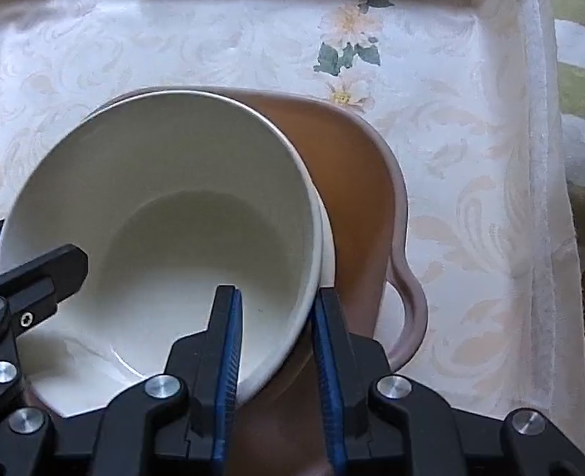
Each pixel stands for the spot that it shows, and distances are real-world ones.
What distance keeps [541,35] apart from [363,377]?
0.577 ft

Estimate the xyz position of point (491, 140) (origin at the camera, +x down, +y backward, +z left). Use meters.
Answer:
(-0.047, -0.209, -0.102)

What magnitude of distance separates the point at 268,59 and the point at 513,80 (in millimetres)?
142

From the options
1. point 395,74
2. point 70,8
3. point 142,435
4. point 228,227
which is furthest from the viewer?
point 70,8

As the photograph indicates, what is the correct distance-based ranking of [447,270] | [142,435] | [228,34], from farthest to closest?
1. [228,34]
2. [447,270]
3. [142,435]

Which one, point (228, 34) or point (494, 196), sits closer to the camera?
point (494, 196)

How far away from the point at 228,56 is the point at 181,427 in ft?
0.775

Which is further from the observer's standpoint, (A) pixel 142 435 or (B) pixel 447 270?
(B) pixel 447 270

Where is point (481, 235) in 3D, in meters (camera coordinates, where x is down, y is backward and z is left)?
(0.000, -0.197, -0.089)

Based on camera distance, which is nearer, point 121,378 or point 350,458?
point 350,458

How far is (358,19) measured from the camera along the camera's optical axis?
249 mm

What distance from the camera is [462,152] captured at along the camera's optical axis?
0.693 ft

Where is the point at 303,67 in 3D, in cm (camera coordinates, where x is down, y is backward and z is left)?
(-9.8, -24.6, -0.7)

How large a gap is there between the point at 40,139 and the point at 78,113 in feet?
0.114

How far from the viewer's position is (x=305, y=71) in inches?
9.64

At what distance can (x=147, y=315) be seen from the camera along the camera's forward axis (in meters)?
0.158

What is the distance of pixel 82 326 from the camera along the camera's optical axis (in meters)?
0.148

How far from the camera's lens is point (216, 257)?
165mm

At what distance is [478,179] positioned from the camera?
205 mm

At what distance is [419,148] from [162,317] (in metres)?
0.147

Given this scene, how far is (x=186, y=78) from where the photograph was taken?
25.9 cm

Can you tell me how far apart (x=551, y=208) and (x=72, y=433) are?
0.555 ft

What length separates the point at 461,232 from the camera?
0.200 metres
